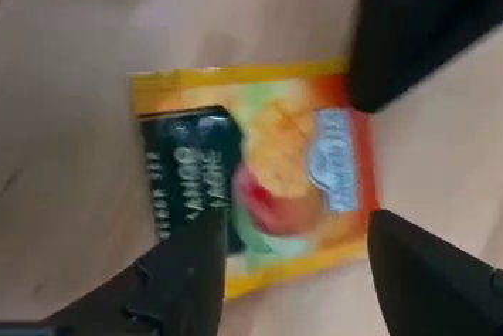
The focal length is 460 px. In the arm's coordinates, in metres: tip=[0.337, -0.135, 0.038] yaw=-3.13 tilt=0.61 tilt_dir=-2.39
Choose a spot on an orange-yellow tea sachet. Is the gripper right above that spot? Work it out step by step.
Orange-yellow tea sachet: at (255, 183)
Where the gripper would land: (253, 221)
Offset right in the image ≈ 0.001 m
Offset up in the image ≈ 0.011 m
Image right, in the arm's axes = (cos(yaw), sin(yaw)) = (cos(-3.13), sin(-3.13)) = (-1.000, -0.012)
Image up, in the arm's axes = (-sin(yaw), cos(yaw)) = (0.012, -1.000)
Move = offset right · image right + offset up · image up = 0.001 · (-1.000, -0.012) + 0.011 · (0.012, -1.000) = (-0.001, -0.011) m
New position = tip + move = (0.337, -0.135) + (-0.001, -0.011) = (0.336, -0.146) m
Distance to move = √((-0.001)² + (-0.011)²) = 0.011 m
Lined up (within 0.02 m)? 0.011 < 0.02, so yes
